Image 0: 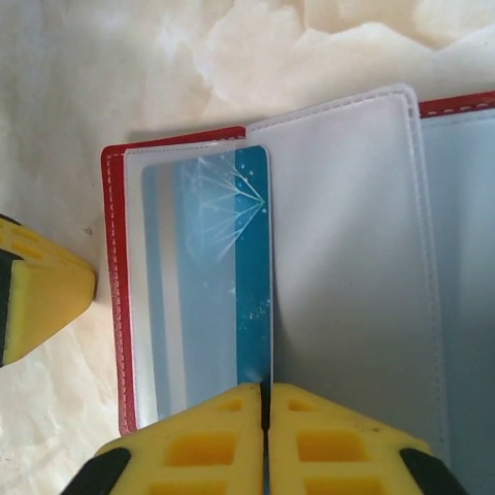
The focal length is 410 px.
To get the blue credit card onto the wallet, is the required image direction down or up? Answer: Down.
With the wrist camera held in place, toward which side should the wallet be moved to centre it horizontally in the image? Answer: Left.
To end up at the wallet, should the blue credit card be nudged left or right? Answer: Right.
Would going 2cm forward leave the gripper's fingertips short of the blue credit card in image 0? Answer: Yes.
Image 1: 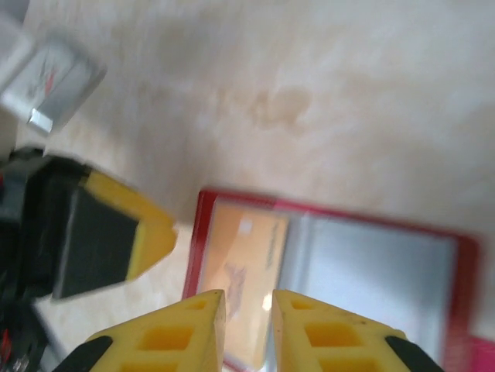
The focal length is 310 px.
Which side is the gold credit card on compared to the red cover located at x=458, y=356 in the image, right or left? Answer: Left.
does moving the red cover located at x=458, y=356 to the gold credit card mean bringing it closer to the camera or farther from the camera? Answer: Farther.
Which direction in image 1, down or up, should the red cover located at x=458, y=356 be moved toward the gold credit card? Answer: Up.
